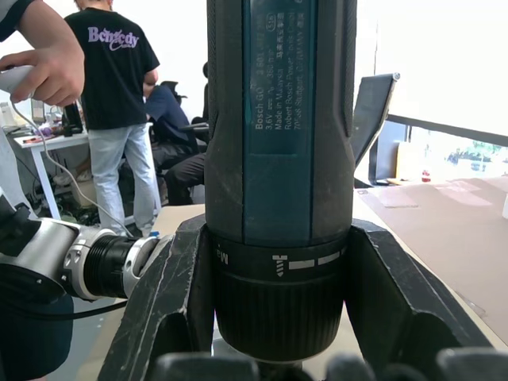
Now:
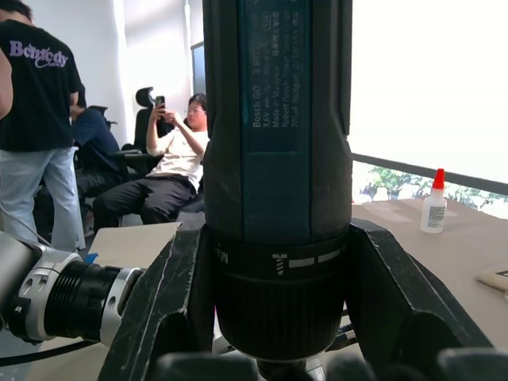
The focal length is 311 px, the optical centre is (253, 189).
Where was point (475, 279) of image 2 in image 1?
out of view
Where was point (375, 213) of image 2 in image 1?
[448, 194]
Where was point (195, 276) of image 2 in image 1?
on the gripper
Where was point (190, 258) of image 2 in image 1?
on the gripper
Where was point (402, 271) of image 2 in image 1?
on the gripper
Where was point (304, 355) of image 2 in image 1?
on the gripper
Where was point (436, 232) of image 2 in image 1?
out of view
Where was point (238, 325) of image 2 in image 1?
on the gripper
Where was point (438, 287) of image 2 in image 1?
on the gripper
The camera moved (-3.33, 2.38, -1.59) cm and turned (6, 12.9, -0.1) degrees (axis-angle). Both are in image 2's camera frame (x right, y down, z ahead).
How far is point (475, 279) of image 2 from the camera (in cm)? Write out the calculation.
In image 1: out of view, so can't triangulate
Depth by eye ≈ 42.6 cm
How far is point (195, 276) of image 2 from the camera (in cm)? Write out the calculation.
In image 1: it moves with the camera, so can't triangulate
Depth by eye ≈ 6.3 cm
